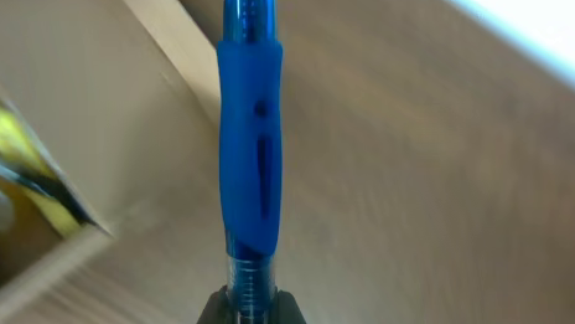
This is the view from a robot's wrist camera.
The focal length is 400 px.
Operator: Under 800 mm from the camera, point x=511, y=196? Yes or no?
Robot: Yes
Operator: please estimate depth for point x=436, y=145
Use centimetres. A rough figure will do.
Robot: 38 cm
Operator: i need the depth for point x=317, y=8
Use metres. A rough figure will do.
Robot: 0.36 m
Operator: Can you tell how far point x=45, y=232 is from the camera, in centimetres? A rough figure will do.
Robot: 30 cm
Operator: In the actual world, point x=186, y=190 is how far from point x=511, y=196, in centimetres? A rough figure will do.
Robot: 30 cm
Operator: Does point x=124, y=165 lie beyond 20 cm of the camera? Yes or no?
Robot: Yes
